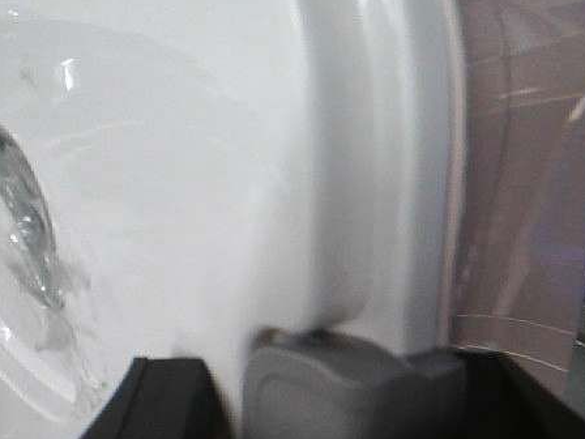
Camera distance of point (x=99, y=187) (inches)? Digits only. 5.0
Give the 3D distance separating point (x=188, y=201) and point (x=99, y=187). (Unit: inches) Digits only. 1.4
So how far away from us is point (x=287, y=39) in this picture (inches)? Digits only. 3.3
Is distance camera to point (x=222, y=106) smaller than 1.6 inches? no
What's the z-distance of point (x=199, y=303) from the camera (inches)? Digits only. 4.4
I'd like the distance from the camera to point (x=461, y=258). (Unit: inches) Digits only. 3.9
Is point (x=188, y=201) more than 1.6 inches from where the picture was taken? yes
Determine whether point (x=291, y=312) is positioned at a distance of less than 2 inches from the camera. no
